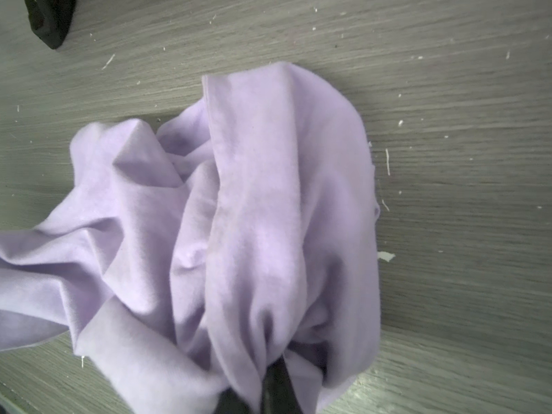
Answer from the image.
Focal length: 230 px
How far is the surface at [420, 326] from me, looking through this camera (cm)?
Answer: 14.1
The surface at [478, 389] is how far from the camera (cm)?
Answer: 13.1
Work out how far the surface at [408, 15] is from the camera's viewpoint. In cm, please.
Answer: 15.9
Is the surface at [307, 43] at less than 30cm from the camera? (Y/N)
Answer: Y
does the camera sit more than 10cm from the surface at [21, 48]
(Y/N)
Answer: Y
